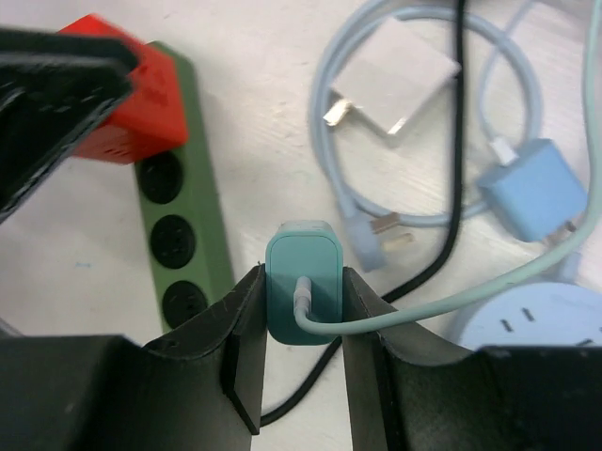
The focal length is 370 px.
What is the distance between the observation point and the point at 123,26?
11.39 inches

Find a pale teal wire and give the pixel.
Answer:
(426, 310)

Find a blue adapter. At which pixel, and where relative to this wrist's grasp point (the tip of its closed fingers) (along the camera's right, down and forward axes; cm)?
(536, 193), offset (12.5, -3.9, 5.0)

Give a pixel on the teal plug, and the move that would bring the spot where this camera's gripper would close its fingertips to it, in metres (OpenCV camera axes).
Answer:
(301, 264), offset (-0.001, -0.006, -0.015)

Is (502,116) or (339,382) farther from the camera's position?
(339,382)

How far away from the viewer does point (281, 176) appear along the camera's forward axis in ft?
0.860

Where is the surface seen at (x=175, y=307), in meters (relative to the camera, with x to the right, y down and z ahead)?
(-0.088, 0.050, 0.243)

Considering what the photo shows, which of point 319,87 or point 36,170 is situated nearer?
point 36,170

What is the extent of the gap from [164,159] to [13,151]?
0.365 feet

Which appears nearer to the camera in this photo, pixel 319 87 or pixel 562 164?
pixel 562 164

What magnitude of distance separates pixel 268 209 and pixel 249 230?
0.067ft

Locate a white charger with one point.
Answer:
(395,89)

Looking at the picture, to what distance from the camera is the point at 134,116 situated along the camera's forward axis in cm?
19.5

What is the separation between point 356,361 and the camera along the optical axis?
0.101m

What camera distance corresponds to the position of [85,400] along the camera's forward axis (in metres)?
0.033

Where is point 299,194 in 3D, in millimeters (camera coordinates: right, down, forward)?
(-6, -26, 259)

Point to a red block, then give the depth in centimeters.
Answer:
(155, 104), 21.1 centimeters

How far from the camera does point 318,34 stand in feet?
0.841

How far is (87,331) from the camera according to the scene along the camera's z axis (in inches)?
11.70

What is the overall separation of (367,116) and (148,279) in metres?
0.201

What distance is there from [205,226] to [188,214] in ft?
0.045

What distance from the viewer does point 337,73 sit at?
0.812 ft
